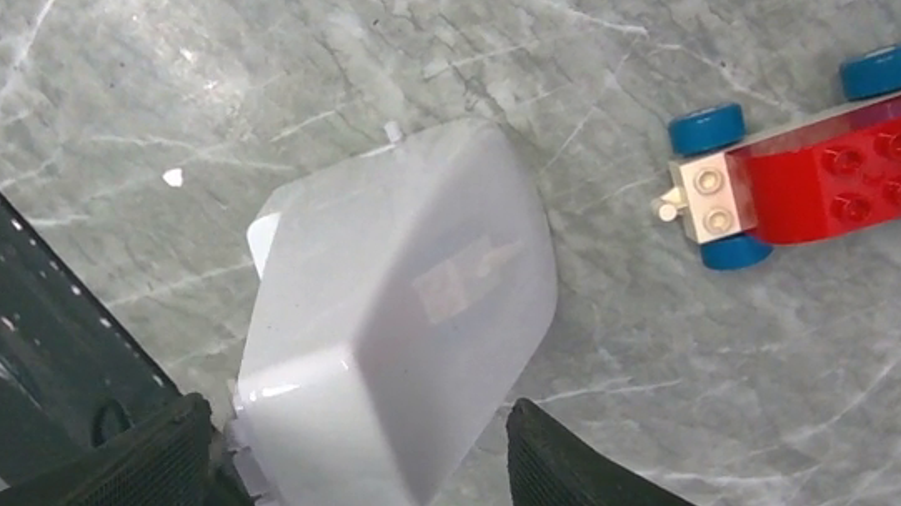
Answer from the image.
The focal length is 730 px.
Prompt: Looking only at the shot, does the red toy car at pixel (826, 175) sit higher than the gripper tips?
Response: Yes.

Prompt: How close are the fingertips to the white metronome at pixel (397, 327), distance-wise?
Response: About 0.020m straight-line.

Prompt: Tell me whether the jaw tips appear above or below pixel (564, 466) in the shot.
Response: In the shot, the jaw tips are above pixel (564, 466).

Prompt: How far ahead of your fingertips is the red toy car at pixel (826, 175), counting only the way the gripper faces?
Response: Still 0.104m.

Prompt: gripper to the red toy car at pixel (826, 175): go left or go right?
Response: My answer: right.

